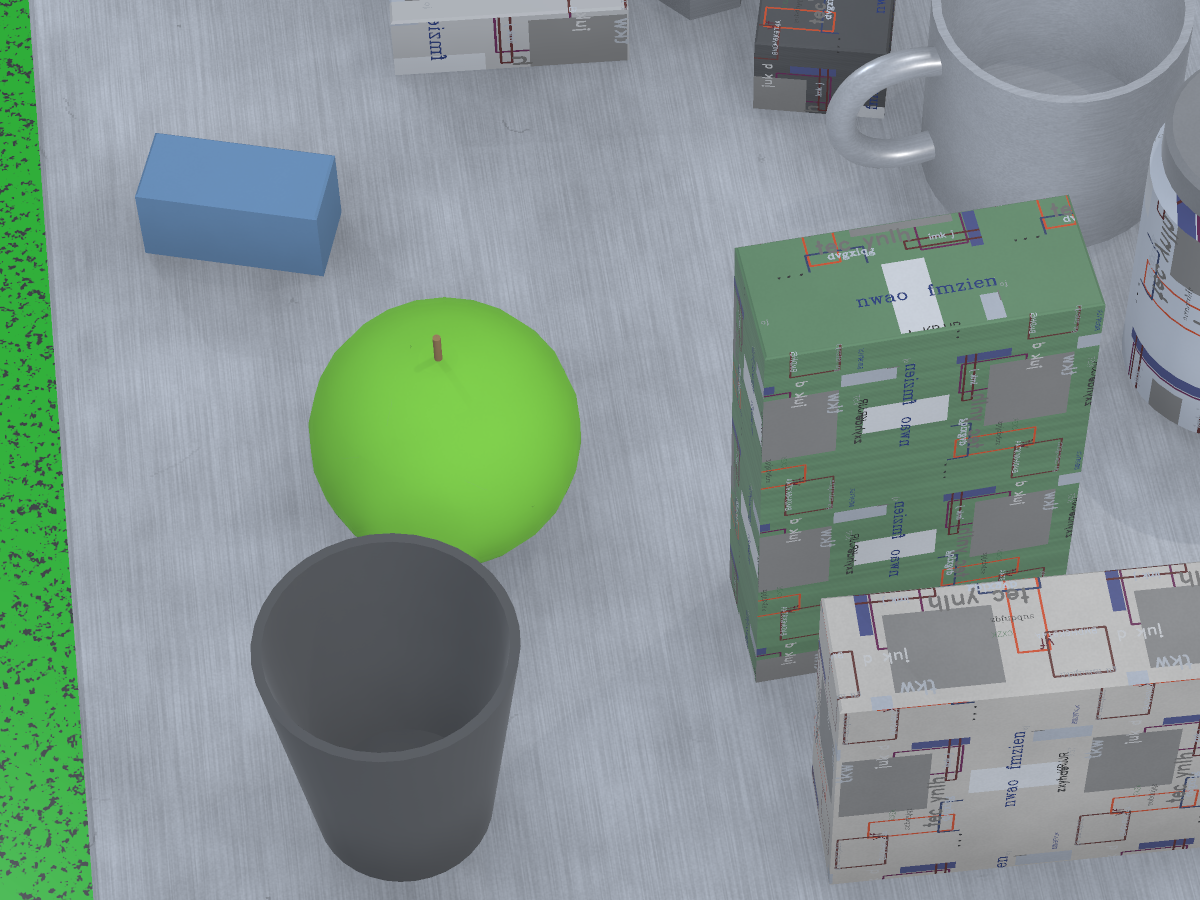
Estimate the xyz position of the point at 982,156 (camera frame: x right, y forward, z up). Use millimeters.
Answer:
(124, 1233, 95)

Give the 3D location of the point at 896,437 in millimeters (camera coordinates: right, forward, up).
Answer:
(84, 1070, 4)

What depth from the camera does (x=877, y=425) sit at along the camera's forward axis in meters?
1.064

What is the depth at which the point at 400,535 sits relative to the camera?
3.580 feet

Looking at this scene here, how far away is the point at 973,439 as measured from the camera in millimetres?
1078

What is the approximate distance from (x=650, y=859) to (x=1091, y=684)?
0.157 meters

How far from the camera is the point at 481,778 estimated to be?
3.574ft

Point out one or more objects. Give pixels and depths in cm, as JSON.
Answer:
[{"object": "cup", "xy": [391, 685], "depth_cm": 113.7}, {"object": "box", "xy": [905, 412], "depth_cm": 106.1}]

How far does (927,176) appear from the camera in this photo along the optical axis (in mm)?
1275

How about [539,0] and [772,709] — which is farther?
[539,0]

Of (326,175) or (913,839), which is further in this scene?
(326,175)

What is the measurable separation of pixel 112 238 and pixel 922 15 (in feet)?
0.955

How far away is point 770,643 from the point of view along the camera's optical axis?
114.7 cm

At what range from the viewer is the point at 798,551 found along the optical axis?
1.109 m

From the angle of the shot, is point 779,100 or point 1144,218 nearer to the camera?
point 1144,218

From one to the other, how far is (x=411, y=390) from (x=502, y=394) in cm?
2.7

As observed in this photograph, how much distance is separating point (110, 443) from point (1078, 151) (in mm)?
325

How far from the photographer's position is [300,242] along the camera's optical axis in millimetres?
1245
